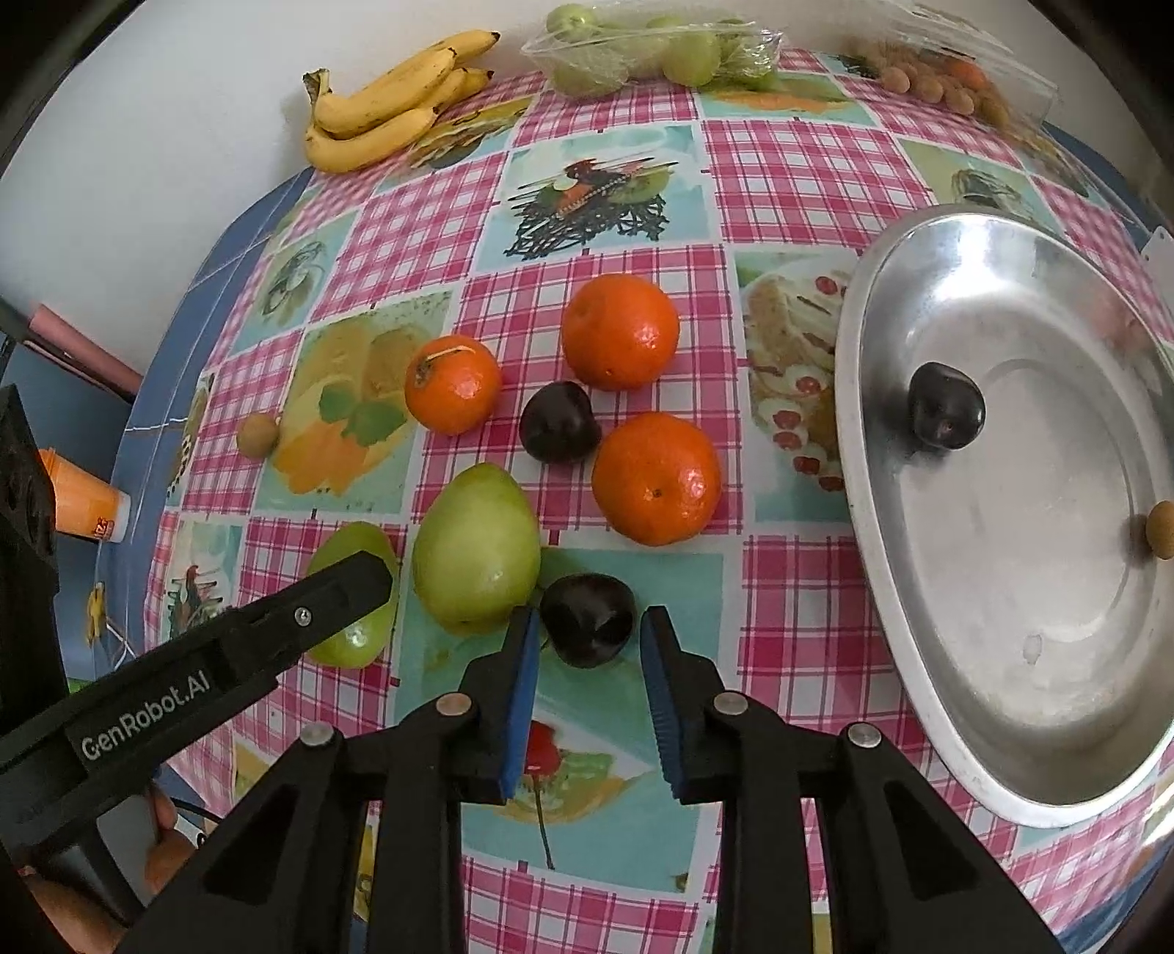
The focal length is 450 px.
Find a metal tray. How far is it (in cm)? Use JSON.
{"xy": [881, 573], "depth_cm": 8.8}
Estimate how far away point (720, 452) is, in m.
0.141
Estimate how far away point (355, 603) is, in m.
0.121
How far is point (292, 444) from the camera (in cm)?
20.4
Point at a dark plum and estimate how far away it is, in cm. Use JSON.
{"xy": [588, 618], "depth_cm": 11.8}
